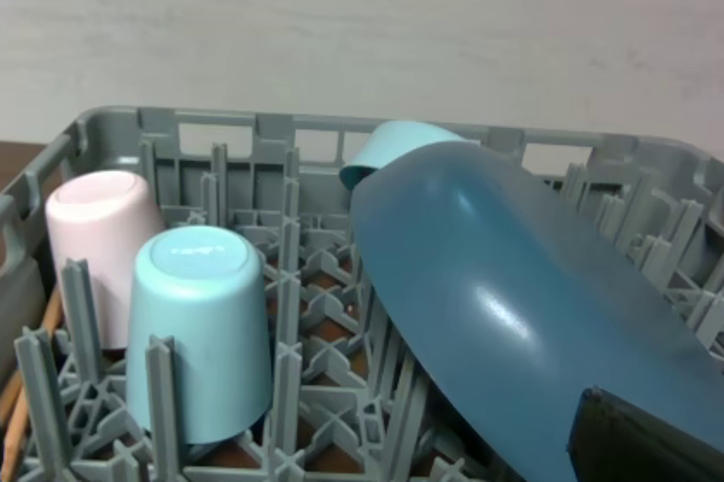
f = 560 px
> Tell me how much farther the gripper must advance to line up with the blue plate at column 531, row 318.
0.084 m
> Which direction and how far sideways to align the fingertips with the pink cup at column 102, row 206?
0.098 m left
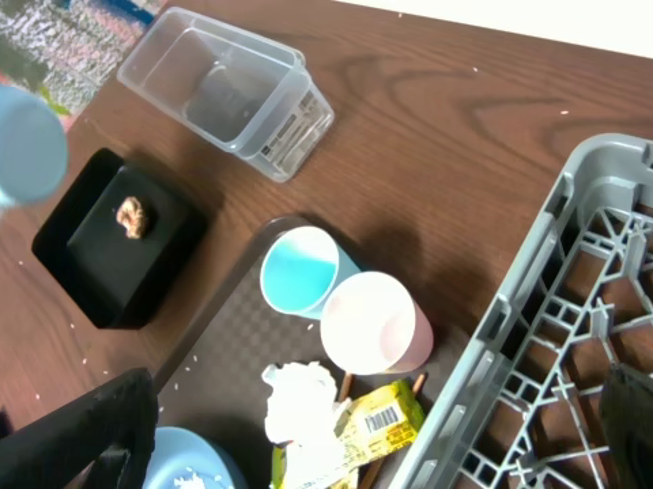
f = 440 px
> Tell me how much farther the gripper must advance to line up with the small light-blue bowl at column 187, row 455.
0.233 m
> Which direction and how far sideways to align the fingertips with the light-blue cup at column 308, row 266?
0.069 m left
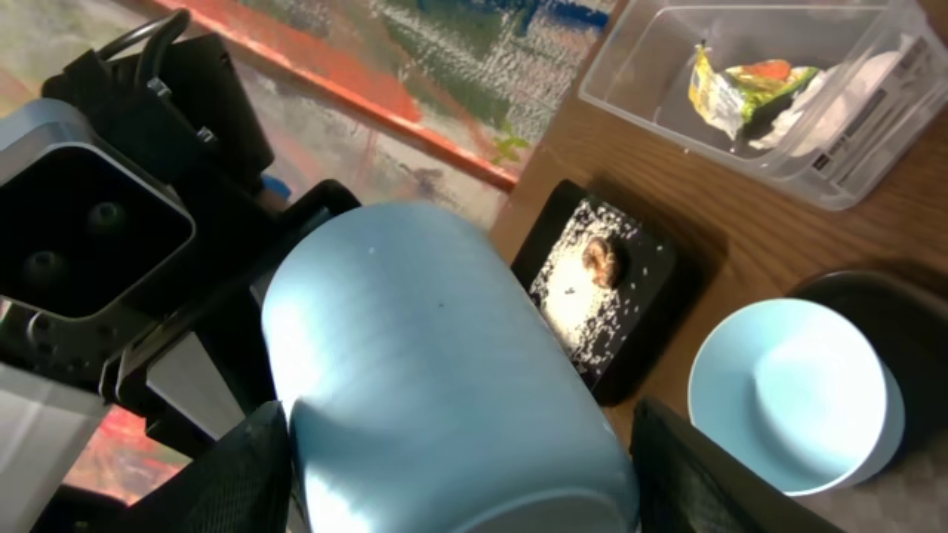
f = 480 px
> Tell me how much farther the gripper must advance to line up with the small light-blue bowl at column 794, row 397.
0.185 m
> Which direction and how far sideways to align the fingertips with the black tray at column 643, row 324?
0.151 m right
